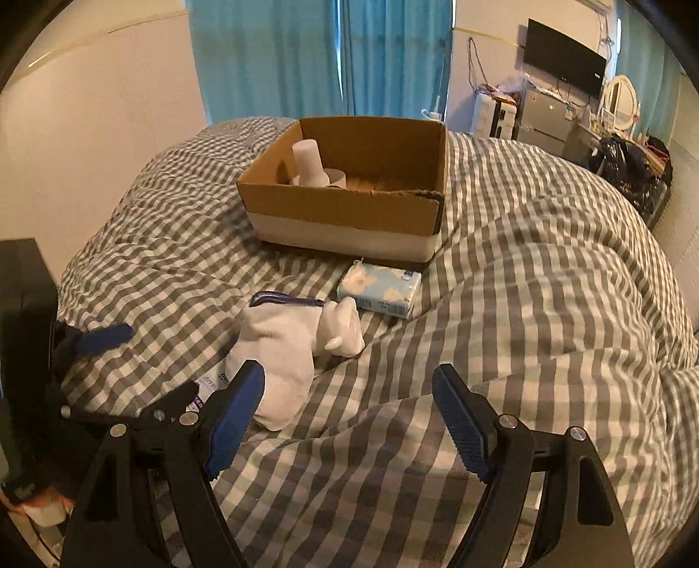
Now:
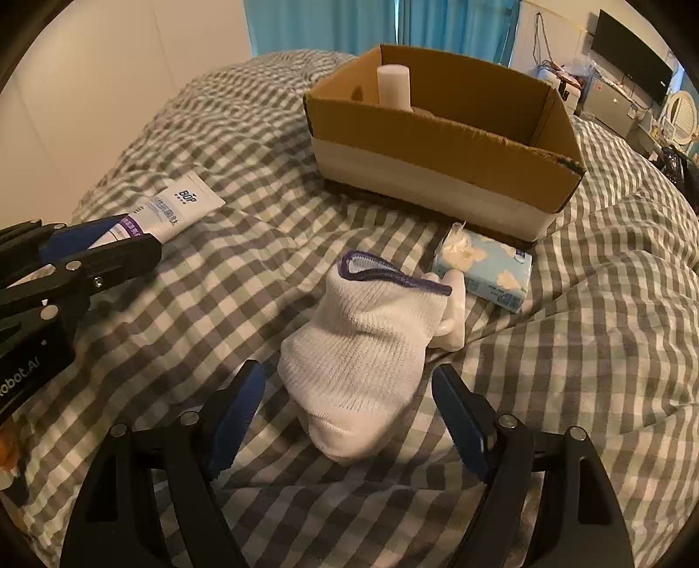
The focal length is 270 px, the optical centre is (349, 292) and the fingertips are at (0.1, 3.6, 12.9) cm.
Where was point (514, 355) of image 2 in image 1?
[394, 346]
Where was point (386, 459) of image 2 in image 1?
[303, 426]
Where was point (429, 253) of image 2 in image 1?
[337, 286]
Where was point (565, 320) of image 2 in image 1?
[435, 314]
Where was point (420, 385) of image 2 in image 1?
[321, 376]
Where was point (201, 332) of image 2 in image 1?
[180, 352]
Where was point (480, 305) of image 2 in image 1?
[378, 318]
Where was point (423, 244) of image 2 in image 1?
[333, 280]
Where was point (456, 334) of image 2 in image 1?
[350, 341]
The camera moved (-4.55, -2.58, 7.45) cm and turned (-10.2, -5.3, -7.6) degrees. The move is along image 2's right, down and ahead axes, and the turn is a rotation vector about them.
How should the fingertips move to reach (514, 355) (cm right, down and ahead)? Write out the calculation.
Same point in image 1: (394, 346)
Lens distortion: too large to triangulate
Estimated depth ≈ 13.3 cm
Right of the camera ≈ 9.7 cm
Down from the camera ≈ 3.6 cm
From the fingertips = (right, down, depth) - fingertips = (9.7, 3.6, 13.3) - (0.1, 3.6, 12.9) = (9.6, 0.0, 0.4) cm
Is that point where the fingertips would close? no
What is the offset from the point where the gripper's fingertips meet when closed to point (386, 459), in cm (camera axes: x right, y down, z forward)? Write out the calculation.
Same point in image 1: (303, 426)
Lens distortion: too large to triangulate
Estimated depth ≈ 11.9 cm
Right of the camera ≈ 1.9 cm
Down from the camera ≈ 8.6 cm
From the fingertips = (right, down, depth) - fingertips = (1.9, 8.6, 11.9) - (0.1, 3.6, 12.9) = (1.8, 5.0, -1.0) cm
Is that point where the fingertips would close? no
